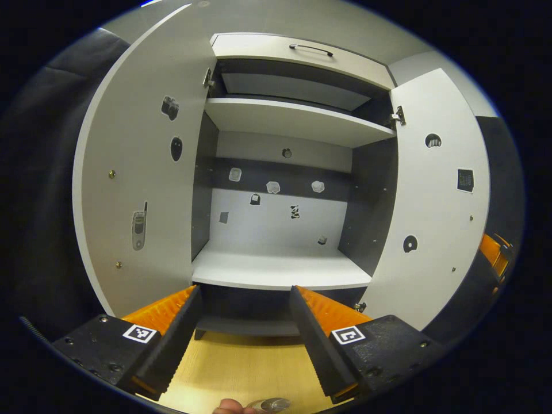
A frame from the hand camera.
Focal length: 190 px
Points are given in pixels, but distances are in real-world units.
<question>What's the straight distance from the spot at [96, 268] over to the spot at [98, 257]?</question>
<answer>Estimated: 1.1cm.</answer>
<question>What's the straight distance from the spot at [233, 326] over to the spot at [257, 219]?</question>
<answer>Estimated: 41.1cm.</answer>
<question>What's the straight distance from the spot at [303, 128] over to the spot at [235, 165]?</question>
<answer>Estimated: 27.3cm.</answer>
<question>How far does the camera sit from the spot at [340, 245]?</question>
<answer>I'd say 65.2cm.</answer>
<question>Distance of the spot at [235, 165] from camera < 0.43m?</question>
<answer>Nope</answer>
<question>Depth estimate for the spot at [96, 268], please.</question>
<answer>That's 8.9cm.</answer>
